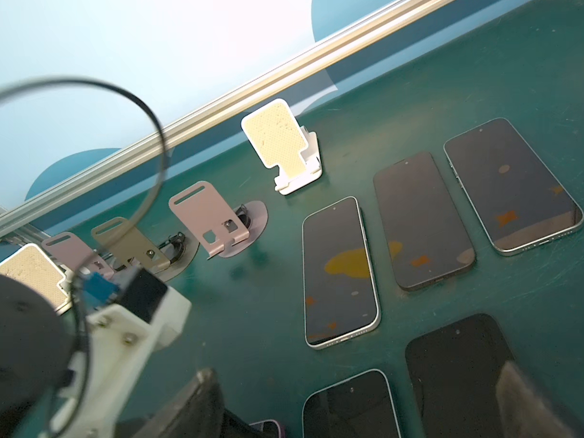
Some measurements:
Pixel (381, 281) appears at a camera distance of 29 cm.
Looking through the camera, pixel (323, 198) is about 41 cm away.
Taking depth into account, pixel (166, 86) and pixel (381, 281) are 51 cm apart.
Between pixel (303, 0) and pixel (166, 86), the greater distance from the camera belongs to pixel (166, 86).
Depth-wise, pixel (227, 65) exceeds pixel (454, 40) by 10 cm.
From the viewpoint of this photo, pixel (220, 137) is 65 cm away.
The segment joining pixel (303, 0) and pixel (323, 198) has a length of 30 cm.
